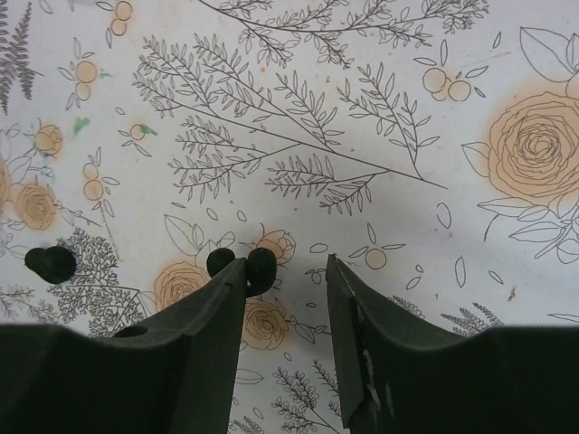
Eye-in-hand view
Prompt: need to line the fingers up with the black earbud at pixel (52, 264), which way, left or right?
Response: left

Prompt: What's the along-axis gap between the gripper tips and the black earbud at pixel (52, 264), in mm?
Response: 22mm more.

